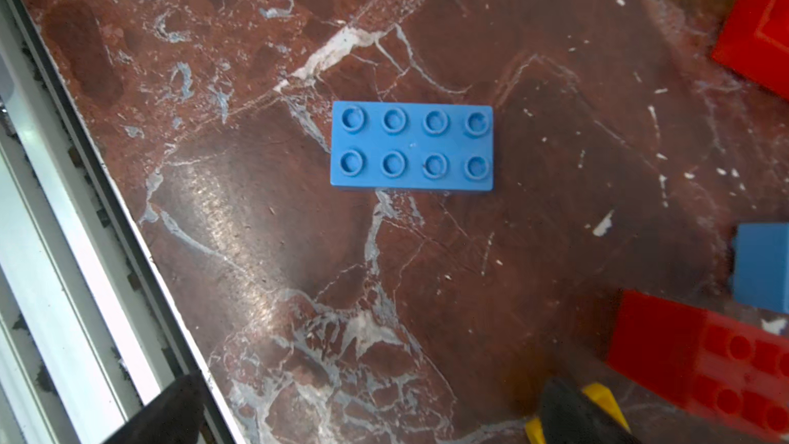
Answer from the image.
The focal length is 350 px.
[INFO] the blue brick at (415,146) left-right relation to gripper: Right
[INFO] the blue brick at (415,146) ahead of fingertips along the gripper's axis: 7 centimetres
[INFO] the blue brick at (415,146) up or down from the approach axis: Up
